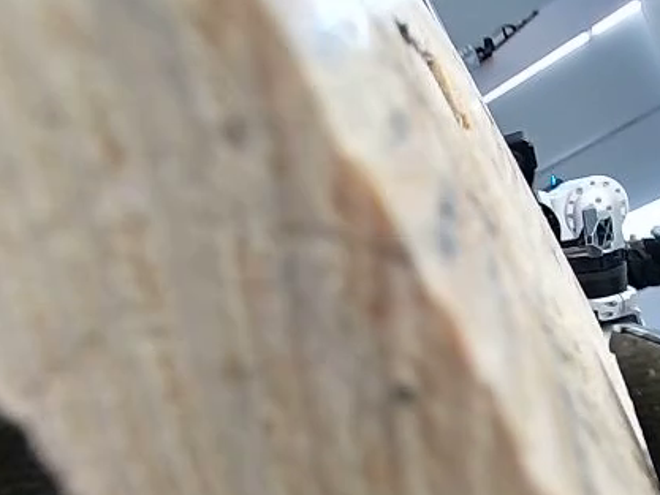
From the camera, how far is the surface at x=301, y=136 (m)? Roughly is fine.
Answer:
0.04m from the camera.
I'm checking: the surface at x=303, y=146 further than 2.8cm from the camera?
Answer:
Yes
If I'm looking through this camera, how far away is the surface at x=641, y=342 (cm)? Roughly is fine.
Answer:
7cm from the camera.
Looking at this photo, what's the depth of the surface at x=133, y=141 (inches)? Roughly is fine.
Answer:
Depth: 2in.
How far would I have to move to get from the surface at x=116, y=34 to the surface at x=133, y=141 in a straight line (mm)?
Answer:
That's roughly 8mm.
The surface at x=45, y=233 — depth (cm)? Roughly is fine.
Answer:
Close to 5cm.
